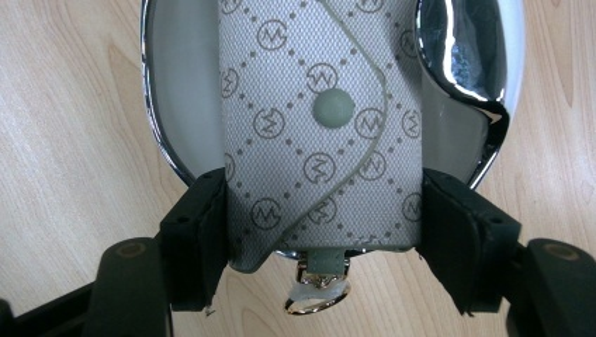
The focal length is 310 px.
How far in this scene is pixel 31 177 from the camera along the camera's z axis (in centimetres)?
17.2

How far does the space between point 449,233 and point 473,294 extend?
0.046 ft

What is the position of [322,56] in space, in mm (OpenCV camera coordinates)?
(6, -28, 75)

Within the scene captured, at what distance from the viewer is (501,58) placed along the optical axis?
0.080 meters

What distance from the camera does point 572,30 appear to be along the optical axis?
0.217 meters

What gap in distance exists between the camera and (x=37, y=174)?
17.3 cm

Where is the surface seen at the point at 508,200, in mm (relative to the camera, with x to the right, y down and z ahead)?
(161, 24, 232)

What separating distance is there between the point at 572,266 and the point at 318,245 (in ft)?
0.173

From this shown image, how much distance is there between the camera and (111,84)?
0.560 ft

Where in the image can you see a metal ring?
[316,298]

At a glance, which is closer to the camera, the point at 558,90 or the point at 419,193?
the point at 419,193

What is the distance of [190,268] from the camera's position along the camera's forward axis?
67 mm

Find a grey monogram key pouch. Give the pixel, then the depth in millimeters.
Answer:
(316, 141), 78 millimeters

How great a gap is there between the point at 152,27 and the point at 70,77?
9.7 cm

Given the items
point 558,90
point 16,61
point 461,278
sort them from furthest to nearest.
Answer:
point 558,90 > point 16,61 > point 461,278

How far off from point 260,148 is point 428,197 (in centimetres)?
4.7

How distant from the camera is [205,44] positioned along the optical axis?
5.24 inches

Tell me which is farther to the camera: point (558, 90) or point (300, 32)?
point (558, 90)

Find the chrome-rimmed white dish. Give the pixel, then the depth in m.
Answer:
[151, 106], 0.112 m

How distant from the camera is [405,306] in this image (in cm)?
23.3
